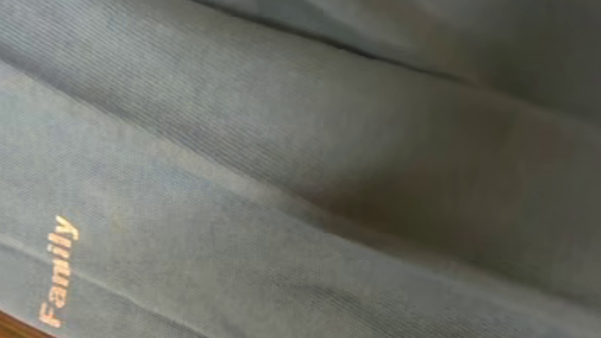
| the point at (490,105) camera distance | 11.6 centimetres |
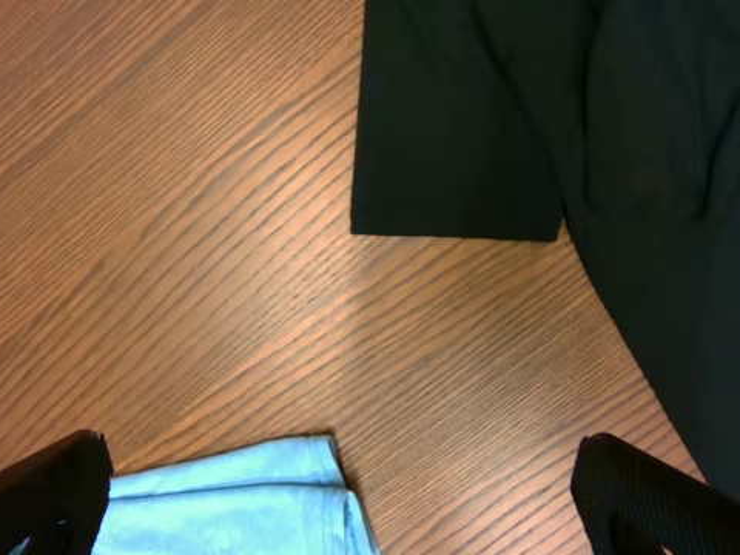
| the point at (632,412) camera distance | 34.0 centimetres |
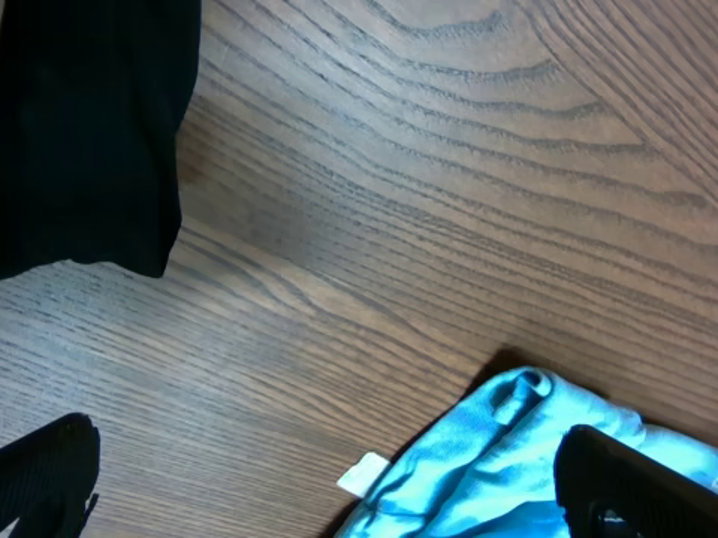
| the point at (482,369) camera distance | 25.0 centimetres |
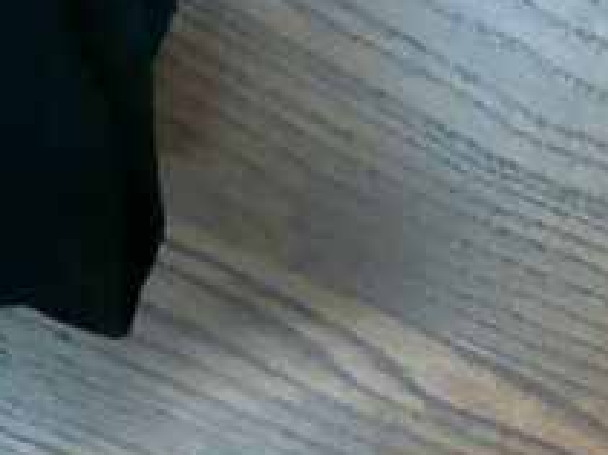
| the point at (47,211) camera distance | 13.0 centimetres |
